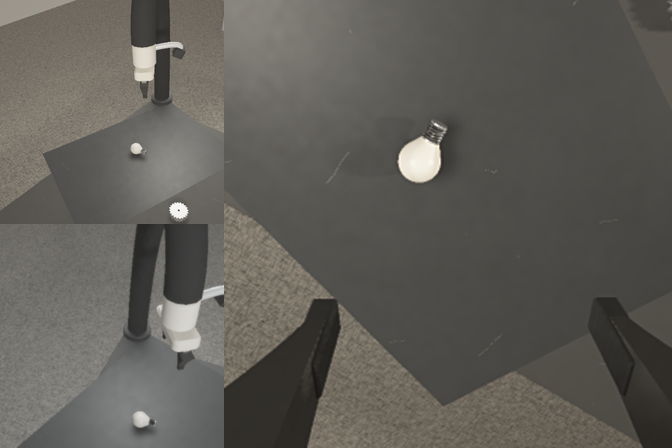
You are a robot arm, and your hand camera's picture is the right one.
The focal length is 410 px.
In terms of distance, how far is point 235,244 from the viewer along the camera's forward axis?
142.2cm

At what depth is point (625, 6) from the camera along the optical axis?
32.8 cm

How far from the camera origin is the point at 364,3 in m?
0.322

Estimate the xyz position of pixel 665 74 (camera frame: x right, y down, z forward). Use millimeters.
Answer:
(190, -131, 355)

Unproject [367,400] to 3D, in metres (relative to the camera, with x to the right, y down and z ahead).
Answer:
(-0.346, 0.748, 1.787)

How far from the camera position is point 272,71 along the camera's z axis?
1.132 feet

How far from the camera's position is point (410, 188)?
399 mm

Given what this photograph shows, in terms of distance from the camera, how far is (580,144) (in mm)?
382

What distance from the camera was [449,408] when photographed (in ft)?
5.962

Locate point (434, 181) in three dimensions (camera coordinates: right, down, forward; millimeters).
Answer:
(-13, -41, 396)

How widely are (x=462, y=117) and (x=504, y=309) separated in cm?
22.5

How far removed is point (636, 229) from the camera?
1.395 ft

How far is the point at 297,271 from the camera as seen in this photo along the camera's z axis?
147.9 centimetres
